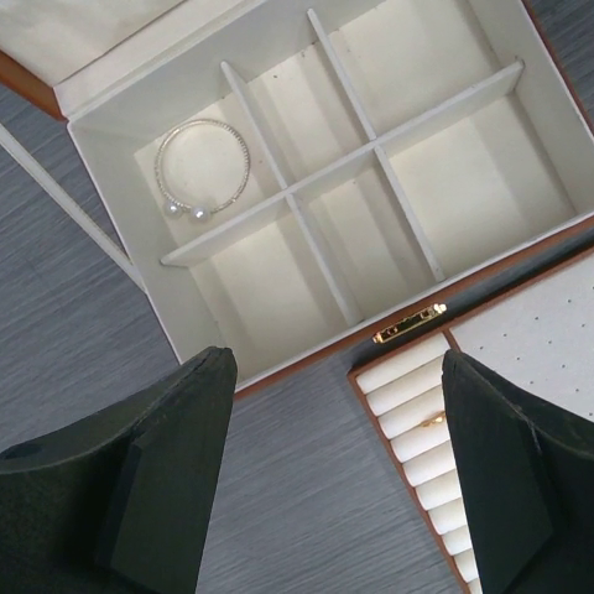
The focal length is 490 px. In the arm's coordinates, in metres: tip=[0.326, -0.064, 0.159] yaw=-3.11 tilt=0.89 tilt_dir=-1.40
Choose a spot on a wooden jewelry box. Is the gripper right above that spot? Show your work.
Wooden jewelry box: pixel (416, 133)
Where the gripper would land: (367, 338)
Offset right in the image: about 0.022 m
Offset up in the image: about 0.107 m
Image right, in the arm's axes = (cos(yaw), sin(yaw)) = (cos(-3.11), sin(-3.11)) = (-1.000, -0.032)
Image up, in the arm's axes = (-sin(yaw), cos(yaw)) = (0.032, -1.000)
Move = offset right * image right + offset up * image up = 0.022 * (-1.000, -0.032) + 0.107 * (0.032, -1.000) = (-0.019, -0.108) m
Target = tip + move = (0.326, -0.064) + (-0.019, -0.108) = (0.307, -0.172) m
Distance to move = sqrt((-0.019)^2 + (-0.108)^2) = 0.110 m
Lined up (within 0.02 m)? 0.110 >= 0.02, so no
